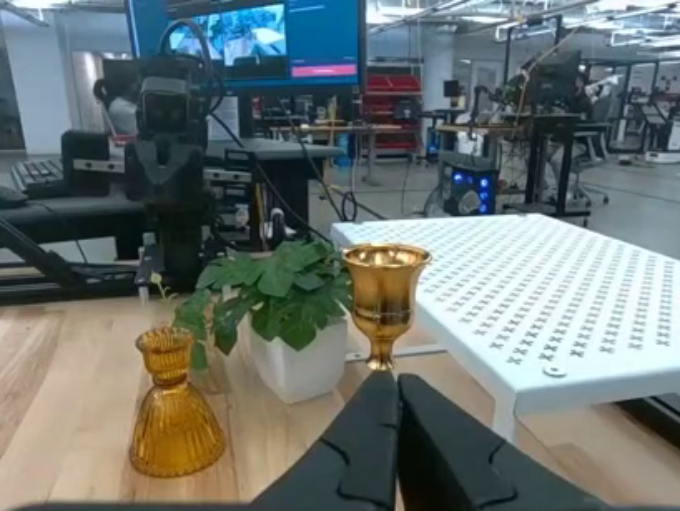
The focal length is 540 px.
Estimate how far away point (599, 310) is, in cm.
29.8
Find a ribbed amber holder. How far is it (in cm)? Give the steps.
Location: (180, 440)
Edges: (177, 328), (177, 475)
Apparent span = 475 − 328 = 147 px
Actual span ≈ 10.1 cm
Depth = focal length × actual span ÷ apparent span = 540 × 10.1 ÷ 147 = 37.1 cm
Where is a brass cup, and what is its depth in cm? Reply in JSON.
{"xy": [386, 265], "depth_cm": 18.1}
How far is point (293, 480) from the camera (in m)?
0.065
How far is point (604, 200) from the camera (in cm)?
519.0
